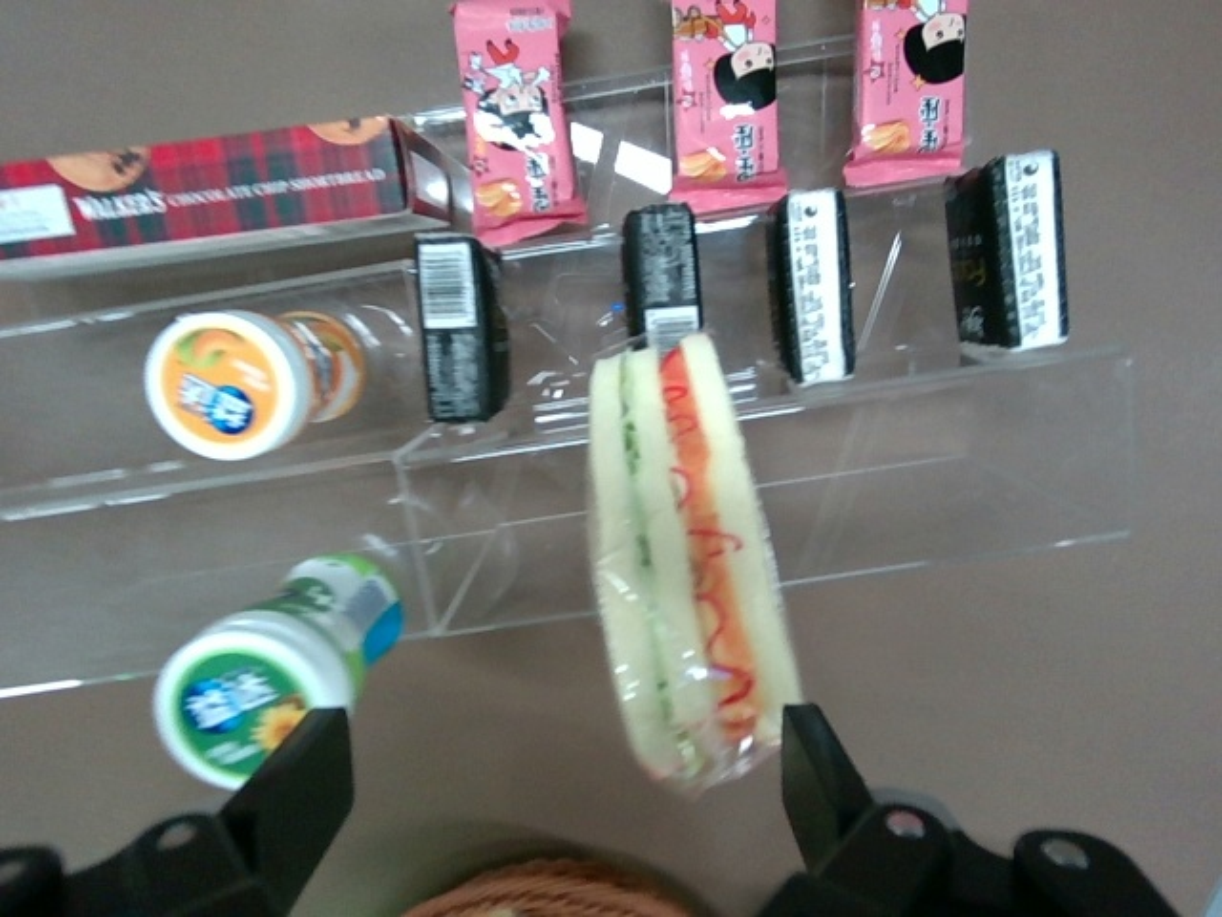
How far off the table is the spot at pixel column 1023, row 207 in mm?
144

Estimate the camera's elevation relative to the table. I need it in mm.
437

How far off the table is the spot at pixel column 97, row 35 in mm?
0

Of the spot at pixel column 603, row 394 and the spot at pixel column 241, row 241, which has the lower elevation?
spot at pixel column 241, row 241

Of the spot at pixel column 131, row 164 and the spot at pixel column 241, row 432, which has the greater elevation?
spot at pixel column 241, row 432

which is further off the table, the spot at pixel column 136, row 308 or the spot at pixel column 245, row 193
spot at pixel column 245, row 193

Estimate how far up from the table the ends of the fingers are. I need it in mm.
295

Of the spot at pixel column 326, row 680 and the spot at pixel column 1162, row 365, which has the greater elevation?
spot at pixel column 326, row 680

